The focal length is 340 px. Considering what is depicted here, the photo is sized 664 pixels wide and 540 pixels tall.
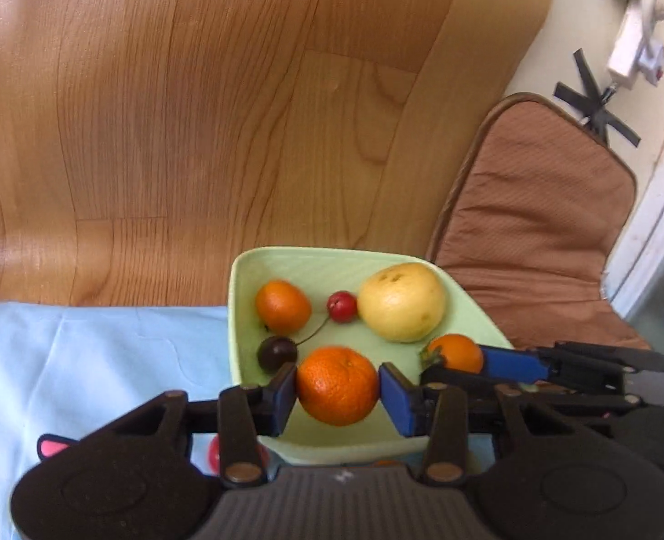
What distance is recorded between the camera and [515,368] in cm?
16.8

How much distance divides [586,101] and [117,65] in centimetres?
43.8

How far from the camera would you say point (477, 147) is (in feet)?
0.893

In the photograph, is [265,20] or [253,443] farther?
[265,20]

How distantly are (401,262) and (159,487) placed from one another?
25.3 centimetres

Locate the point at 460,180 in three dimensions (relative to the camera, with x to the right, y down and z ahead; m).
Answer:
(0.117, -0.084, 0.290)

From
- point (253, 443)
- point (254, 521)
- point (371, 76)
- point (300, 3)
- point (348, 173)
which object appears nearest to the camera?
point (254, 521)

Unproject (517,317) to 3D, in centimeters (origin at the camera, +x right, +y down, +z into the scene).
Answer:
(19.0, 4.6, 31.0)

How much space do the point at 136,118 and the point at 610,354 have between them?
0.343 meters

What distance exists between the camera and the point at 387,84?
223mm

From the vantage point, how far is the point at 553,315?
33.2cm

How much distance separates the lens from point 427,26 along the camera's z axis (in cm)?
19.0

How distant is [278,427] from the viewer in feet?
0.323

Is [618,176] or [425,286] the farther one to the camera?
[618,176]

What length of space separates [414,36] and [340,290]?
20.4 centimetres

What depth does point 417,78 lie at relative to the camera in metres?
0.223

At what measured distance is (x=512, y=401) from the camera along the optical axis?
8.4cm

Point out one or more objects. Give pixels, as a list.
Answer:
- tray (243, 297)
